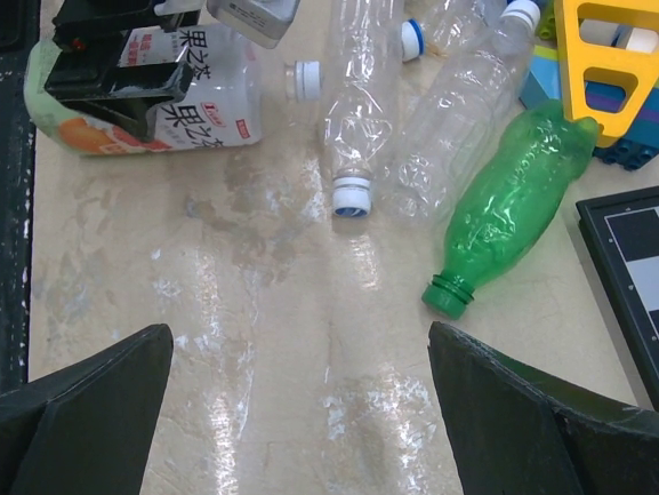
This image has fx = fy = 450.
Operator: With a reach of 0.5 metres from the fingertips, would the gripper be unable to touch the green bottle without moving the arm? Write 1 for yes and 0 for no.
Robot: 0
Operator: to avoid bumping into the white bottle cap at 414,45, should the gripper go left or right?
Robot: left
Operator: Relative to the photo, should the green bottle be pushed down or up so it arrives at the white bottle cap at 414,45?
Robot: up
